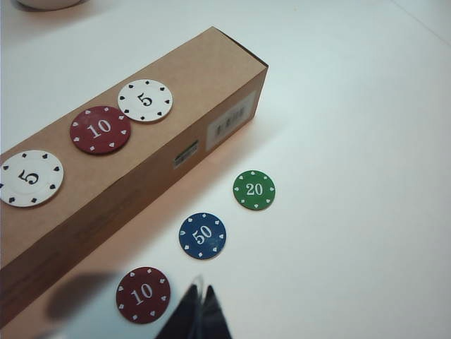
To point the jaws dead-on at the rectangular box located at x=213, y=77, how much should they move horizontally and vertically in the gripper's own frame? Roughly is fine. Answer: Shift 0.01 metres to the left and 0.02 metres up.
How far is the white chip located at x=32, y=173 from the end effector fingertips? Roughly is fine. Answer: 0.15 metres, roughly.
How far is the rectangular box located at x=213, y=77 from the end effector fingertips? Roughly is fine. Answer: 0.19 metres, roughly.
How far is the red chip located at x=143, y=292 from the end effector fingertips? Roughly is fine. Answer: 0.16 metres, roughly.
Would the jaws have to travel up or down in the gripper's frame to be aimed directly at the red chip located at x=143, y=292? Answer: In the tool frame, the vertical direction toward the red chip located at x=143, y=292 is down.
